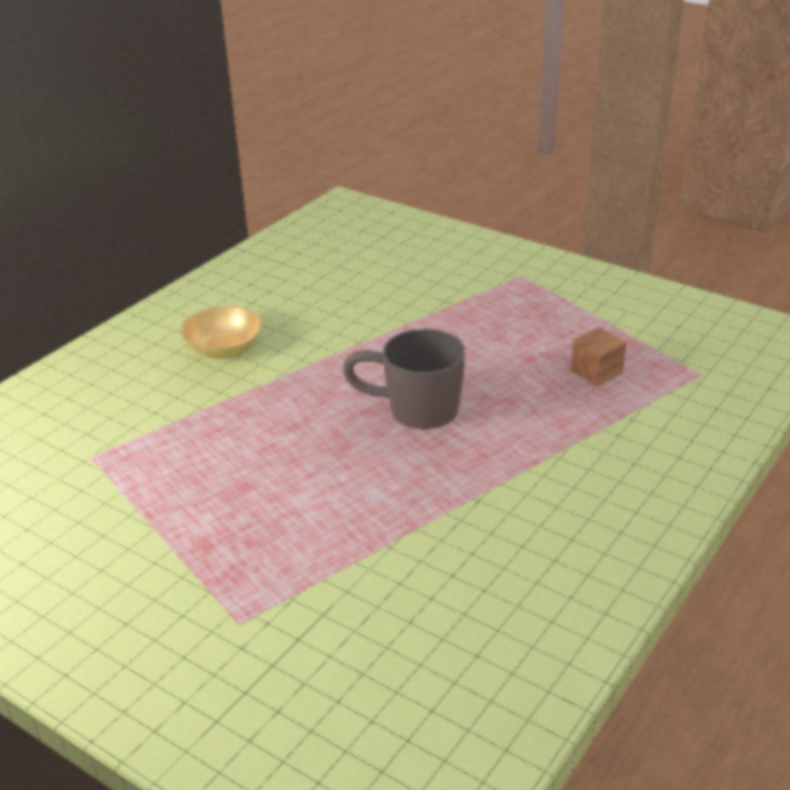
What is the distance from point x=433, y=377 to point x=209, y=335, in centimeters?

27 centimetres

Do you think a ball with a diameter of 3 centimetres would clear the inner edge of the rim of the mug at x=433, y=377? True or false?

true

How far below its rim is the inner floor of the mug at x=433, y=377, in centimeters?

6 centimetres

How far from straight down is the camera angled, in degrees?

55 deg

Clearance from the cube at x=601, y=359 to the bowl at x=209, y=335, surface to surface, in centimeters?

29 centimetres

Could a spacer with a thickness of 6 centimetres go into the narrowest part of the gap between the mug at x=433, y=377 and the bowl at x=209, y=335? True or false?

true

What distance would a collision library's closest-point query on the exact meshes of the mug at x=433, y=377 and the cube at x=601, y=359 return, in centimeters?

11 centimetres

